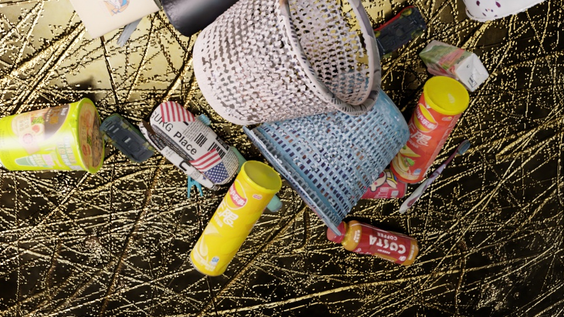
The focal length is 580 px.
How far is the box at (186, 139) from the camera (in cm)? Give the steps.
Edge pixels: (154, 109), (231, 180)
Actual size parallel to the image plane ≈ 16.6 cm
Size in pixels = √((231 - 154)² + (180 - 109)²) = 105 px
Distance from the camera = focal length × actual size / size in pixels = 580 × 16.6 / 105 = 91.7 cm
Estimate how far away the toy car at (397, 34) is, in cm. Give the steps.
Edge pixels: (377, 44), (422, 16)
Actual size parallel to the image plane ≈ 8.6 cm
Size in pixels = √((422 - 377)² + (44 - 16)²) = 53 px
Distance from the camera = focal length × actual size / size in pixels = 580 × 8.6 / 53 = 94.1 cm
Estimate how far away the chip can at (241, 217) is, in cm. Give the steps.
Edge pixels: (268, 165), (203, 273)
Actual size parallel to the image plane ≈ 21.3 cm
Size in pixels = √((268 - 203)² + (273 - 165)²) = 126 px
Distance from the camera = focal length × actual size / size in pixels = 580 × 21.3 / 126 = 98.0 cm
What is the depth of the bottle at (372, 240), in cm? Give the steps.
Edge pixels: (327, 228), (417, 254)
Actual size parallel to the image plane ≈ 17.6 cm
Size in pixels = √((417 - 327)² + (254 - 228)²) = 94 px
Distance from the camera = focal length × actual size / size in pixels = 580 × 17.6 / 94 = 108.6 cm
